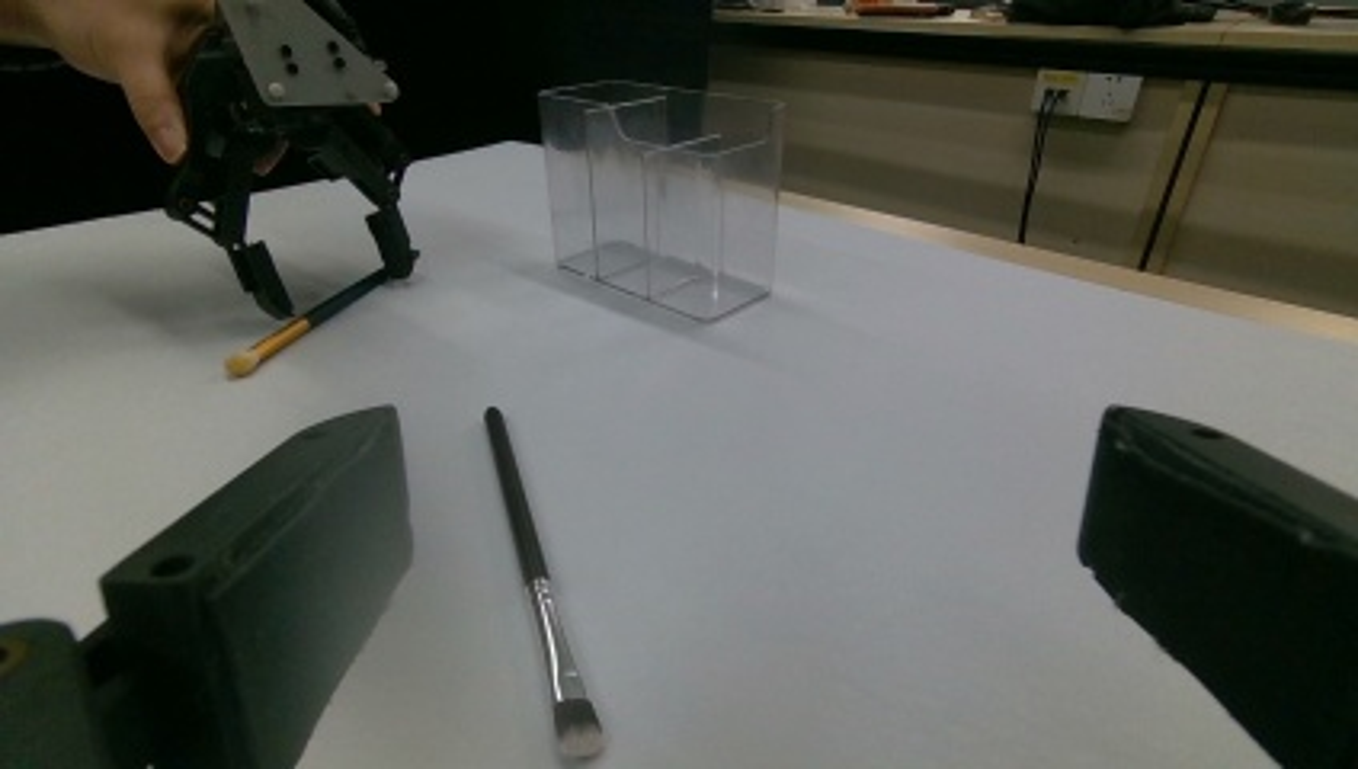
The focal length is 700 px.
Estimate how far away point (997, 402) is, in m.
0.289
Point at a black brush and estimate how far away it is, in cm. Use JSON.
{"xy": [571, 709], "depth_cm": 16.5}
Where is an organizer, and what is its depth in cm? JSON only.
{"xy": [661, 152], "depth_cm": 32.5}
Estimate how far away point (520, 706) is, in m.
0.174
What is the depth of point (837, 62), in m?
1.583
